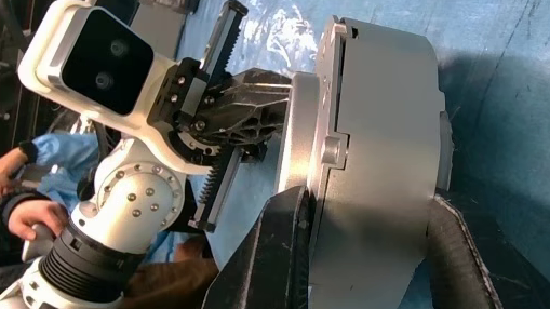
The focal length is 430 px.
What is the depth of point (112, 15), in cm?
20.2
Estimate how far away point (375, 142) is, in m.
0.090
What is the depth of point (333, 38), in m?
0.105
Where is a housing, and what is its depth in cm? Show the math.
Position in the image: (373, 168)
Edge pixels: (309, 169), (449, 180)
Size in the image = √((449 − 309)² + (180 − 169)²) = 140 px
Real size ≈ 3.1 cm
Distance = focal length × real size ÷ size in the image = 430 × 3.1 ÷ 140 = 9.5 cm
